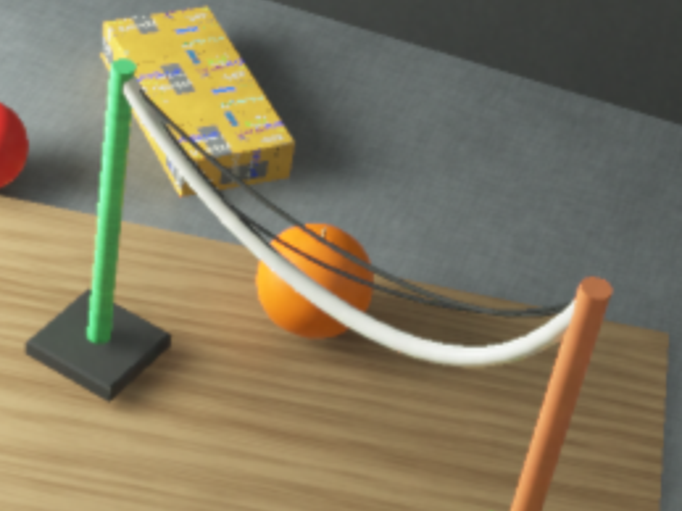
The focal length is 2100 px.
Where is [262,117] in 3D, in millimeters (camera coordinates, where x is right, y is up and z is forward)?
(-59, 103, 1577)

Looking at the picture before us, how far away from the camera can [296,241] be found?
4.658ft

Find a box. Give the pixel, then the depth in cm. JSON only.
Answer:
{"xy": [204, 96], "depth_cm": 158.7}

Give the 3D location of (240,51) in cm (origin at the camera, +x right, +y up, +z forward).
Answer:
(-8.1, 16.4, 169.5)

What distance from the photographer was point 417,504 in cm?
135.3

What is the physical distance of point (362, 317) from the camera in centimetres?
125.7

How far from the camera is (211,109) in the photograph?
157.6cm

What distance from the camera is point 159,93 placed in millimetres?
1581

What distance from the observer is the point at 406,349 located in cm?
124.4

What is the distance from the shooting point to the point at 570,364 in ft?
3.86

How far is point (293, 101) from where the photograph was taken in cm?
165.5
